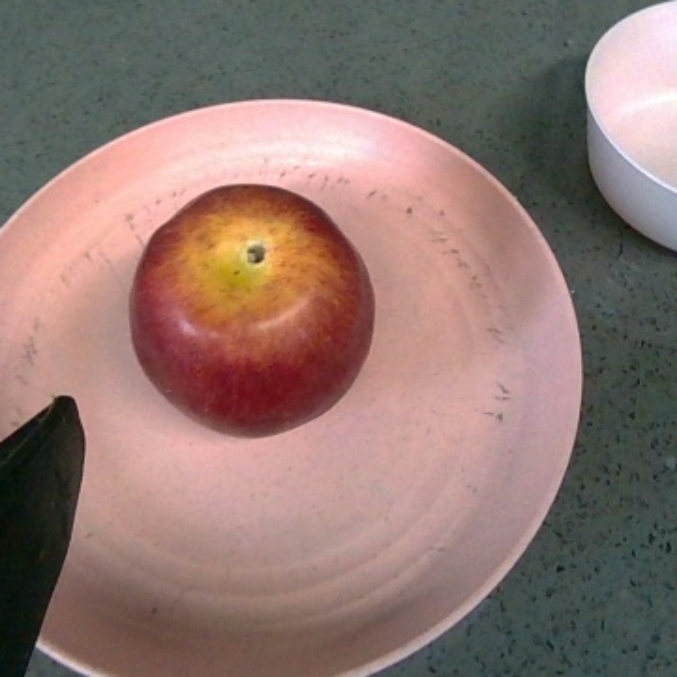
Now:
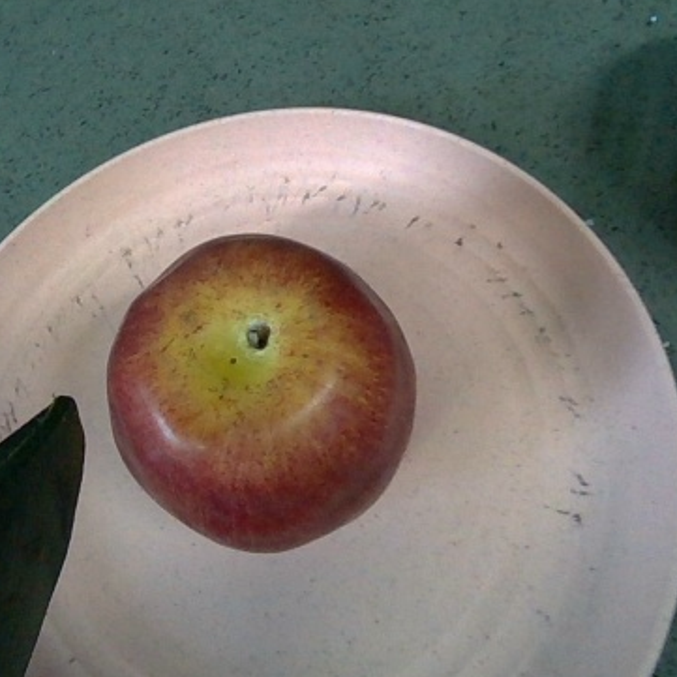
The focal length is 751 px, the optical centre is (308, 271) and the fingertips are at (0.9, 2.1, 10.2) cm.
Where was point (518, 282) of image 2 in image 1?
[456, 241]
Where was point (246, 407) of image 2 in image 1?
[248, 303]
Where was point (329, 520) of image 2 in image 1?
[307, 403]
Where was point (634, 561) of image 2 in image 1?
[539, 443]
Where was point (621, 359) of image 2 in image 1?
[535, 296]
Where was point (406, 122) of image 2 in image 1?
[367, 112]
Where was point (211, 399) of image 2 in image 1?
[221, 297]
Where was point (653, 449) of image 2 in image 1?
[556, 360]
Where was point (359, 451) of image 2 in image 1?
[332, 341]
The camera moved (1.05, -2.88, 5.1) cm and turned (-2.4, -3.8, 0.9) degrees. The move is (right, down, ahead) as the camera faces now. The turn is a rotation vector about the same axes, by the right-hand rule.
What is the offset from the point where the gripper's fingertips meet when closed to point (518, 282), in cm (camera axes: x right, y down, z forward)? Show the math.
Same point in image 1: (456, 241)
Lens distortion: small
With the camera's turn undone = (456, 241) rotated by (2.4, 3.8, -0.9) degrees = (508, 206)
Shift in y = 206 - 282 = -76 px
Pixels from centre = 206 - 271 = -65 px
Depth = (focal length * move down - pixels from centre * move ahead) / shift = (751 * (-2.88) - (-65) * 5.1) / (-76) = (-2162.88 - (-331.5)) / (-76) = -1831.38 / (-76) = 24.1 cm
Right of the camera = (x - centre x) * depth / focal length = (518 - 308) * 24.1 / 751 = 6.7 cm
Down from the camera = (y - centre y) * depth / focal length = (282 - 271) * 24.1 / 751 = 0.4 cm
Offset = (right, down, depth) - fingertips = (6.7, 0.4, 24.1) - (0.9, 2.1, 10.2) = (5.8, -1.7, 13.9) cm
Is that point where the fingertips would close? no
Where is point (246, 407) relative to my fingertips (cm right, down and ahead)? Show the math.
Same point in image 1: (248, 303)
Lens distortion: small
With the camera's turn undone = (248, 303) rotated by (2.4, 3.8, -0.9) degrees = (298, 272)
Shift in y = 272 - 407 = -135 px
Pixels from centre = 272 - 271 = 1 px
Depth = (focal length * move down - pixels from centre * move ahead) / shift = (751 * (-2.88) - 1 * 5.1) / (-135) = (-2162.88 - 5.1) / (-135) = -2167.98 / (-135) = 16.1 cm
Right of the camera = (x - centre x) * depth / focal length = (246 - 308) * 16.1 / 751 = -1.3 cm
Down from the camera = (y - centre y) * depth / focal length = (407 - 271) * 16.1 / 751 = 2.9 cm
Offset = (right, down, depth) - fingertips = (-1.3, 2.9, 16.1) - (0.9, 2.1, 10.2) = (-2.2, 0.8, 5.9) cm
Is that point where the fingertips would close? no
